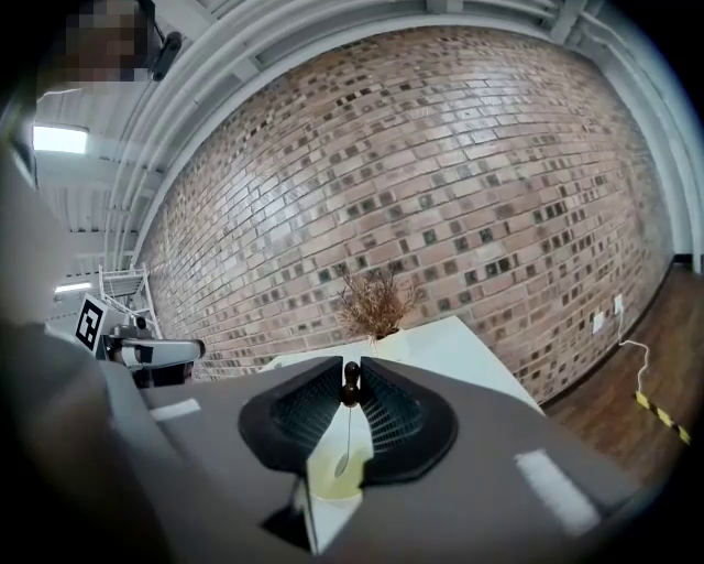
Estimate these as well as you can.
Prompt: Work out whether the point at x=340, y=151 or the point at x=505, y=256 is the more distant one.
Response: The point at x=340, y=151.

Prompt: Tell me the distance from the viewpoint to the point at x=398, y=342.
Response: Approximately 397 millimeters.

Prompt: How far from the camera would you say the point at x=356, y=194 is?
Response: Approximately 573 millimeters.

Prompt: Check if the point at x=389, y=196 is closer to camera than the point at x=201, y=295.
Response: Yes.

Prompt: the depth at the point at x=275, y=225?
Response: Approximately 669 millimeters.

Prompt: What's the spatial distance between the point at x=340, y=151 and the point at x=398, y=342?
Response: Approximately 706 millimeters.

